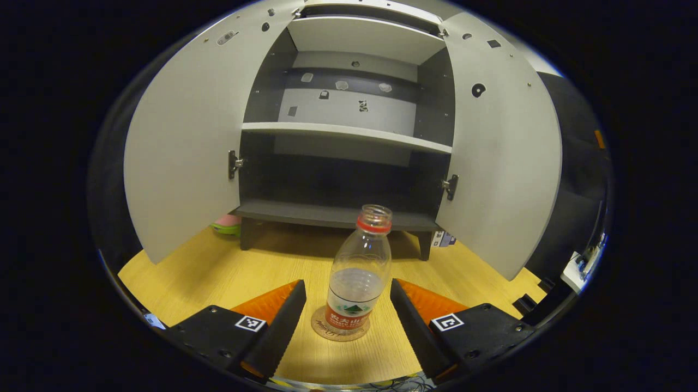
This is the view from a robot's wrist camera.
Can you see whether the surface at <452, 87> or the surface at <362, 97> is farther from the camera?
surface at <362, 97>
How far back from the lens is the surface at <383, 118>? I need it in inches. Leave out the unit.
21.4
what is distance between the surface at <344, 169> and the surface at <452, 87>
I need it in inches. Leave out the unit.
17.7
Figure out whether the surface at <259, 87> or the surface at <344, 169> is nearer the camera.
surface at <259, 87>
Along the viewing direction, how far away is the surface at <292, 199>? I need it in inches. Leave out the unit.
16.2
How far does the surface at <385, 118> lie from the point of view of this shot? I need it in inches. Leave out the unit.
21.4
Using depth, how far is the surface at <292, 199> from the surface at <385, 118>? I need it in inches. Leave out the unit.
17.3
